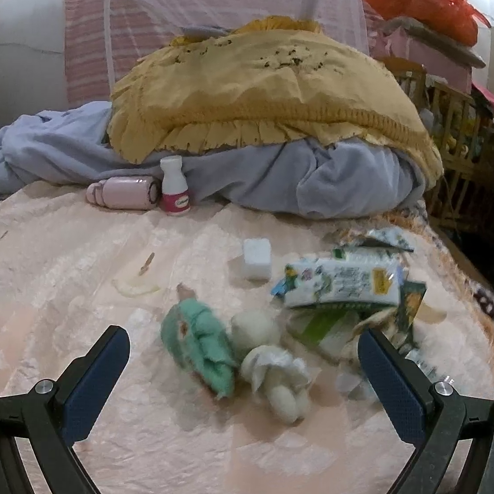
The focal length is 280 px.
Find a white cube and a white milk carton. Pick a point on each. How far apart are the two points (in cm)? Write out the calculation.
White cube: pixel (256, 253), depth ≈ 36.8 cm
White milk carton: pixel (341, 279), depth ≈ 25.6 cm
Offset in the image plane ≈ 8.2 cm
Depth offset = 36.8 − 25.6 = 11.2 cm
Total distance = √(offset in the image plane² + depth offset²) = √(8.2² + 11.2²) = 13.9 cm
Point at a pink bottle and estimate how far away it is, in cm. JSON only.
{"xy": [120, 192], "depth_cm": 48.9}
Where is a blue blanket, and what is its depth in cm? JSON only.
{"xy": [292, 179], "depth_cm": 43.6}
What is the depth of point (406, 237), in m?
0.407
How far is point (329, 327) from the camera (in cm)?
26.8
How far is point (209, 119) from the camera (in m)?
0.452
